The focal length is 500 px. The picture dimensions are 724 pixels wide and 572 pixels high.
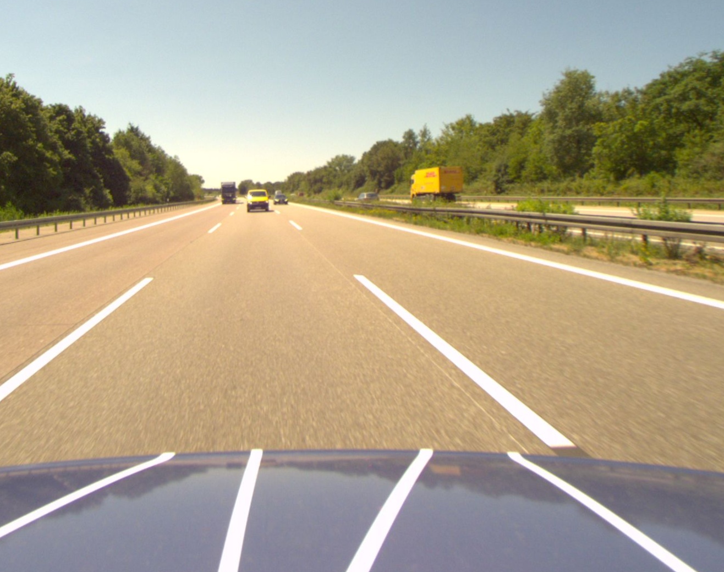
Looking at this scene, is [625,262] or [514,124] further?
[514,124]

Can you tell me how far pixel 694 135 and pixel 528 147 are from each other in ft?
71.2

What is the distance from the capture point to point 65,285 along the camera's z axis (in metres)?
8.77

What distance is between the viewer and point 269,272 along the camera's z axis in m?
10.4

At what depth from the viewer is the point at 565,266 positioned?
1115 cm

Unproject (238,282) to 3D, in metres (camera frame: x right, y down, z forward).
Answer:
(-2.35, -0.06, 9.14)

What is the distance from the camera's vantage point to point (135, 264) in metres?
11.5

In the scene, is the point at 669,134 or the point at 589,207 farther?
the point at 669,134

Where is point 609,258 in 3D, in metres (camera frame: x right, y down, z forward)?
(5.02, -0.70, 12.00)

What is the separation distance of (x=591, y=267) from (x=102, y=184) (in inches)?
2101

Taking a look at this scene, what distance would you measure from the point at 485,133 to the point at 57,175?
2389 inches

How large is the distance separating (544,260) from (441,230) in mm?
8211

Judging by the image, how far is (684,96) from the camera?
43.6 meters

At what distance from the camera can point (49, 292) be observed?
8119 mm

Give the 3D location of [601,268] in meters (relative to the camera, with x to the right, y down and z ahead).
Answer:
(4.54, -0.45, 11.27)

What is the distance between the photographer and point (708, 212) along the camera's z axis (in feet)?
103

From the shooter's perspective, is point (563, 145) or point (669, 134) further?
point (563, 145)

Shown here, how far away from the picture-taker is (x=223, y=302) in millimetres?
7535

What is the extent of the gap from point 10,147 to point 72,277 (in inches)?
1369

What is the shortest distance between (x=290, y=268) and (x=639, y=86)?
44.4m

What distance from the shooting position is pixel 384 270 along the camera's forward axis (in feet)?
34.5

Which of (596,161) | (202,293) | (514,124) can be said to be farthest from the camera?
(514,124)

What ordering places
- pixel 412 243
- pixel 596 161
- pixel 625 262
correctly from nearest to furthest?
pixel 625 262 < pixel 412 243 < pixel 596 161
